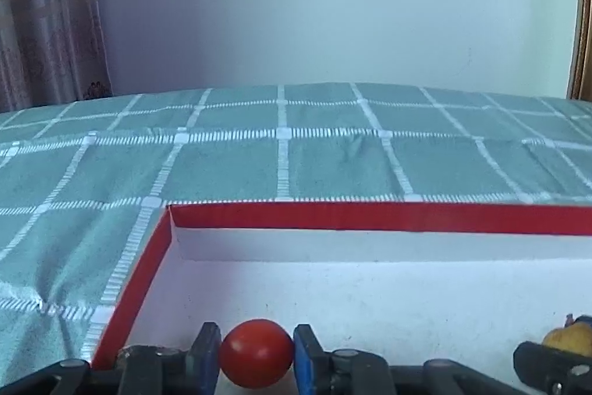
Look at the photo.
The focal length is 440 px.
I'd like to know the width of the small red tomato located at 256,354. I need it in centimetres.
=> 2.5 cm
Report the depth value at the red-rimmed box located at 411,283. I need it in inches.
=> 8.3 in
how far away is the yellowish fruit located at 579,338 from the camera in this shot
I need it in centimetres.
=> 13.6 cm
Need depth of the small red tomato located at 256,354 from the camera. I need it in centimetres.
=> 13.6 cm
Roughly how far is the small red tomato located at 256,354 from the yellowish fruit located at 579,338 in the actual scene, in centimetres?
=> 13.1 cm
